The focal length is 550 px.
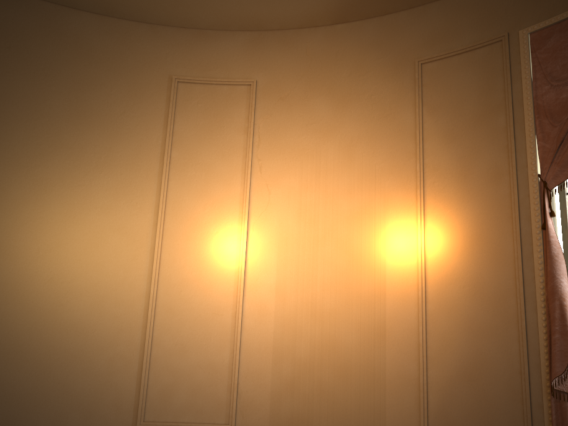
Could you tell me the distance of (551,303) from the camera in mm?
3114

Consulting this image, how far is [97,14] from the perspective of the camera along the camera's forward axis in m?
4.77

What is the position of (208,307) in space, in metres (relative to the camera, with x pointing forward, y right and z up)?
(4.20, -0.58, -0.73)

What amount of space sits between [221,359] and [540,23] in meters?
3.28

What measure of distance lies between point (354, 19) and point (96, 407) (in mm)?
3639

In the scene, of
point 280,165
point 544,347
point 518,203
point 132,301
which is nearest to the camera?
point 544,347

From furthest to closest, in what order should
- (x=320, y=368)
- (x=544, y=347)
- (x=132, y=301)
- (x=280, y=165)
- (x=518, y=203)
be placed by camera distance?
(x=280, y=165) > (x=132, y=301) > (x=320, y=368) > (x=518, y=203) > (x=544, y=347)

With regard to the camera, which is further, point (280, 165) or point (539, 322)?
point (280, 165)

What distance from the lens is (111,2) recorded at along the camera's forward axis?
15.1ft

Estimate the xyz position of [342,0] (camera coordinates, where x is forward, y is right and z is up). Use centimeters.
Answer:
(441, 47, 168)

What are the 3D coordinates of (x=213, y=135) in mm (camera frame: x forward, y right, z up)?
(4608, -584, 638)

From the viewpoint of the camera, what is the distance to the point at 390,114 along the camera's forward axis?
14.0ft

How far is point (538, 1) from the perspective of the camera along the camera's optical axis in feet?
12.5

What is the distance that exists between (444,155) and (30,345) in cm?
327

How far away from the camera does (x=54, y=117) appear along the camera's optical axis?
444 centimetres

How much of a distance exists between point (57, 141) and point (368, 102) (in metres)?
2.45

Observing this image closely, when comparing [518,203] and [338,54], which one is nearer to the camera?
[518,203]

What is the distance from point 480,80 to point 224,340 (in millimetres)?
2674

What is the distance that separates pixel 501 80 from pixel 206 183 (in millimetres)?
2345

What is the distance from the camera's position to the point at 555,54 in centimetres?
357

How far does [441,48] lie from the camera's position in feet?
13.8

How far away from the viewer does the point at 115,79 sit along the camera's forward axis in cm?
466
